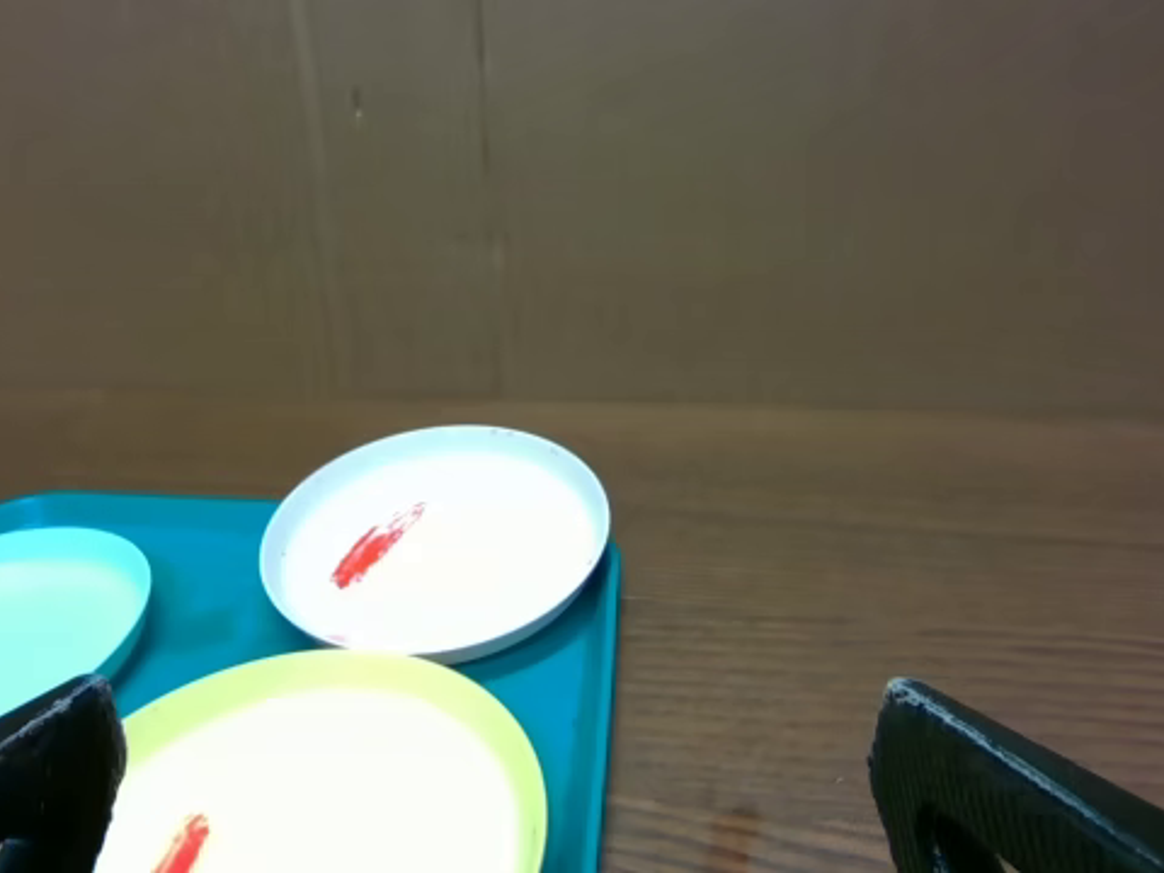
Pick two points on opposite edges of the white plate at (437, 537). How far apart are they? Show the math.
Physical size ≈ 18.2 cm
Opposite edges: (263, 544), (605, 544)
Apparent size = 605 − 263 = 342 px
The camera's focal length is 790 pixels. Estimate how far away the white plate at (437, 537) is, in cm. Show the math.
Depth = focal length × physical size / apparent size = 790 × 18.2 / 342 = 42.0 cm
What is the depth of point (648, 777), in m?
0.303
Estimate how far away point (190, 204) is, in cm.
66.6
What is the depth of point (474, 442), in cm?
49.2
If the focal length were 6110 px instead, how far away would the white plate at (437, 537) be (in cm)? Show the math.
Depth = focal length × physical size / apparent size = 6110 × 18.2 / 342 = 325.2 cm
